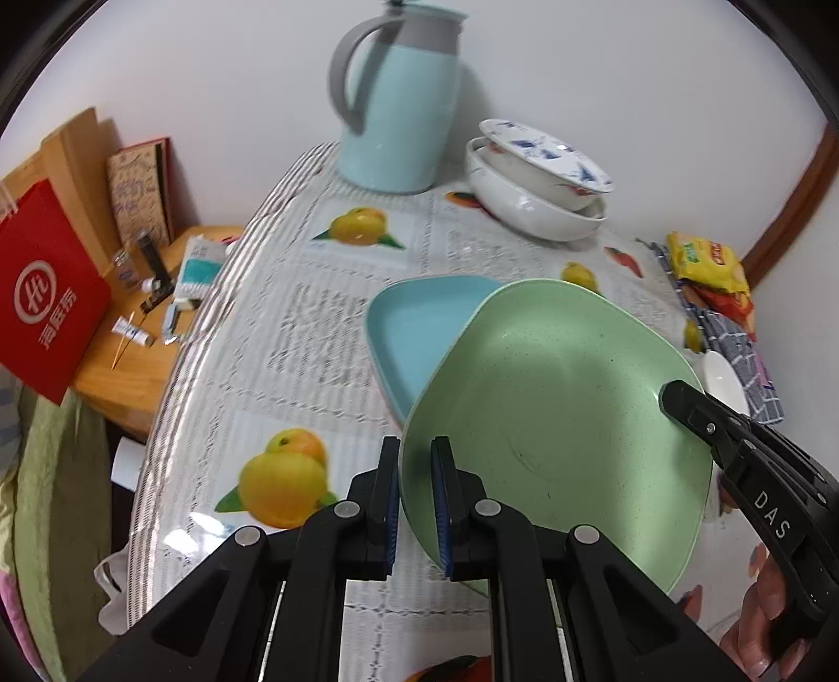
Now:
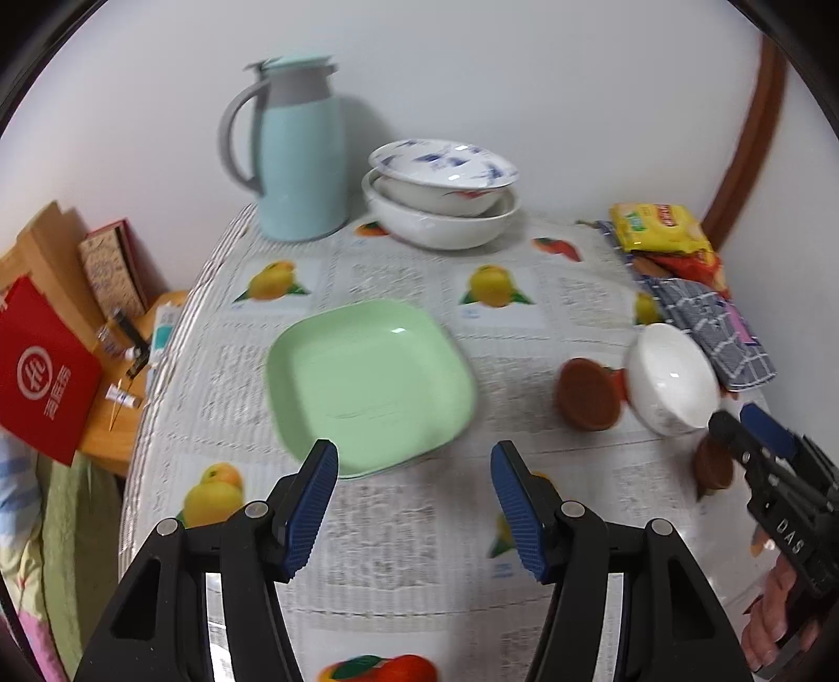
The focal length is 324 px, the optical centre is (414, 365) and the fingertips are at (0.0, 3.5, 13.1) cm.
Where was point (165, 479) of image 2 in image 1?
[212, 442]
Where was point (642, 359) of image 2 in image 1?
[706, 383]
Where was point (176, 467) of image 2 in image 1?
[230, 427]
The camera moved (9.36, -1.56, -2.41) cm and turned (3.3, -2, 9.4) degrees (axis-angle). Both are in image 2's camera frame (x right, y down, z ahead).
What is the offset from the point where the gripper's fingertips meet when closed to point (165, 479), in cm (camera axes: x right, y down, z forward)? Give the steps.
Same point in image 1: (212, 442)
Lens distortion: too large to triangulate
Estimated depth ≈ 19.5 cm
Right of the camera ≈ -20.5 cm
Down from the camera ≈ 9.4 cm
Offset = (right, down, depth) − fingertips = (-20.5, 9.4, 19.5) − (0.0, 3.5, 13.1) = (-20.5, 5.9, 6.4) cm
Between the fingers? no
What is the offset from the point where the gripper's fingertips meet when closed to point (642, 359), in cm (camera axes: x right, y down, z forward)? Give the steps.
Same point in image 1: (706, 383)
Lens distortion: too large to triangulate
Estimated depth ≈ 24.0 cm
Right of the camera ≈ 20.7 cm
Down from the camera ≈ -0.5 cm
Offset = (right, down, depth) − fingertips = (20.7, -0.5, 24.0) − (0.0, 3.5, 13.1) = (20.7, -4.0, 10.9) cm
Between the fingers? no
